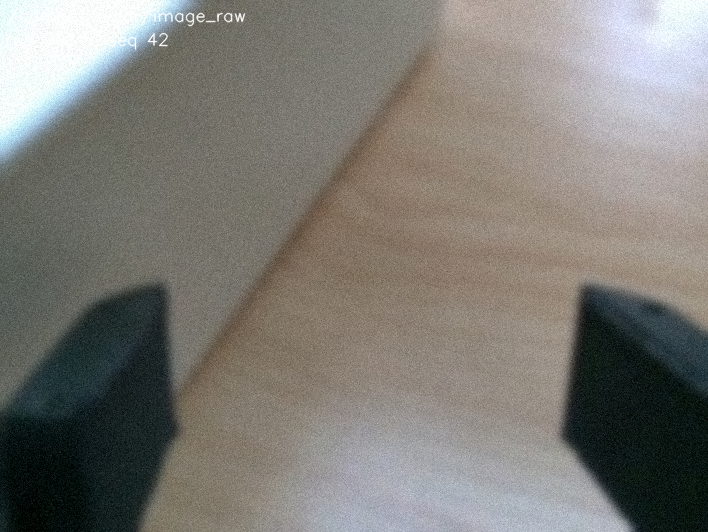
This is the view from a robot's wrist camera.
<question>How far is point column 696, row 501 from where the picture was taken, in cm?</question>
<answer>approximately 7.3 centimetres</answer>
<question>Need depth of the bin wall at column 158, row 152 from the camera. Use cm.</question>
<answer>approximately 9.9 centimetres</answer>
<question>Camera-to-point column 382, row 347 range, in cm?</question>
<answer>approximately 16.5 centimetres</answer>
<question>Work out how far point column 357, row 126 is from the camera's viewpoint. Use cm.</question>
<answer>approximately 19.9 centimetres</answer>
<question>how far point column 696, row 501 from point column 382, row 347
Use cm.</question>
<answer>approximately 9.6 centimetres</answer>
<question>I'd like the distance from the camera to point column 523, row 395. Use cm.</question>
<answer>approximately 15.8 centimetres</answer>
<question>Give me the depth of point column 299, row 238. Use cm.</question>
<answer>approximately 18.5 centimetres</answer>
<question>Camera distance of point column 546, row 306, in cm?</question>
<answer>approximately 17.2 centimetres</answer>
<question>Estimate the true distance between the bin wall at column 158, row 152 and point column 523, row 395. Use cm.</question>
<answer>approximately 9.9 centimetres</answer>
